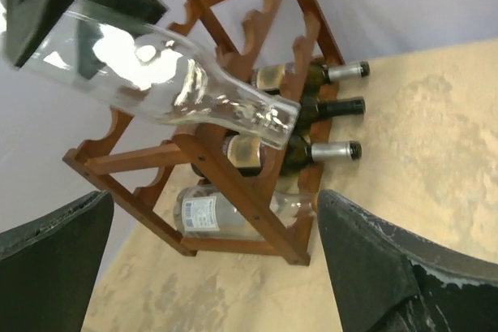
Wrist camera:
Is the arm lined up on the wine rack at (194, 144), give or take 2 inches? No
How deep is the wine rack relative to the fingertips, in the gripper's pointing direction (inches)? 5.4 inches
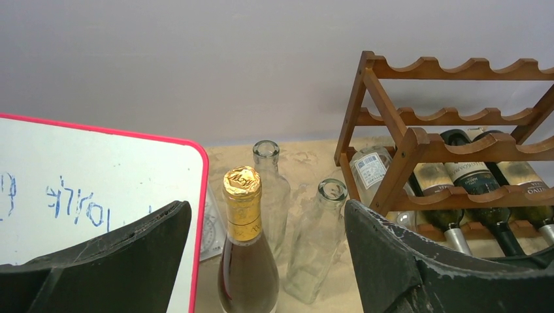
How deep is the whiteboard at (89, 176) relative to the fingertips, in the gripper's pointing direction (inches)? 4.9 inches
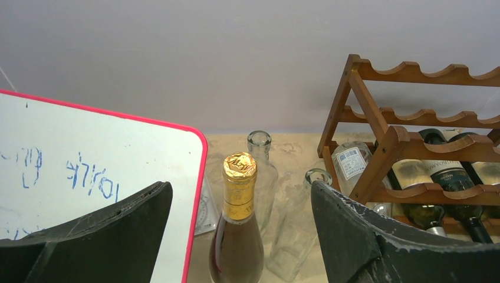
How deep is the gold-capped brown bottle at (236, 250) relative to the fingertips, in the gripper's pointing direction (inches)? 0.6 inches
